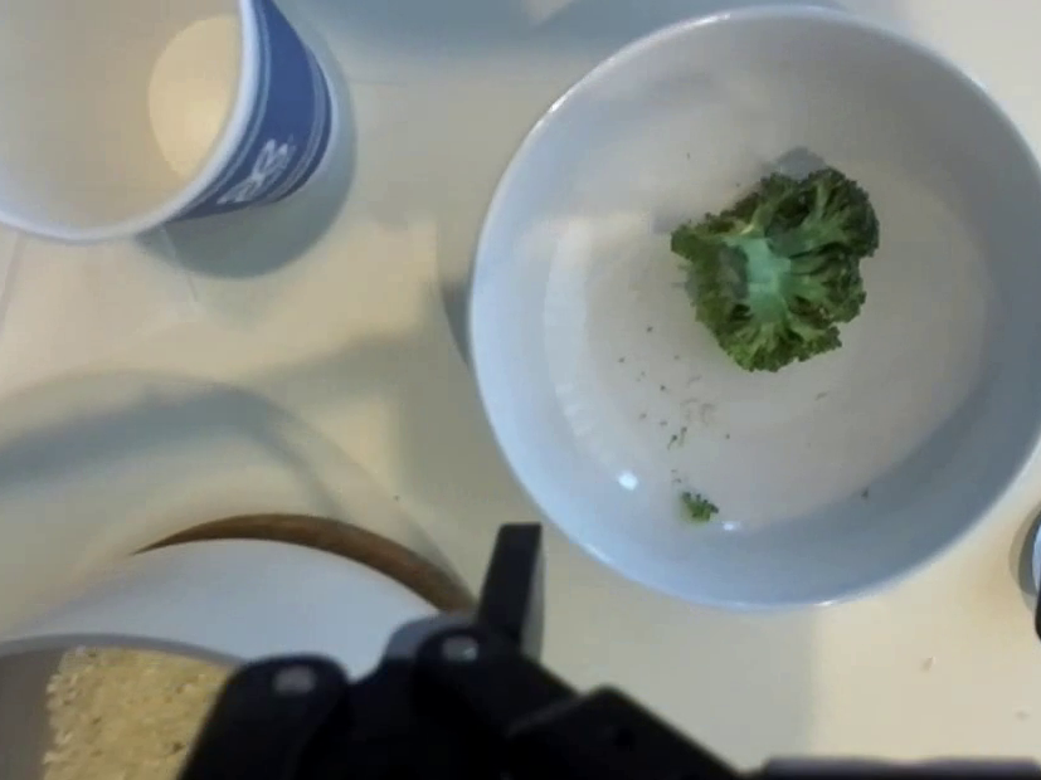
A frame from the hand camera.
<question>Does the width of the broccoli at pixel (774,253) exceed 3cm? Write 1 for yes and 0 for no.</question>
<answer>1</answer>
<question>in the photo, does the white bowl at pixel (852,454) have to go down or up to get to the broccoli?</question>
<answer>up</answer>
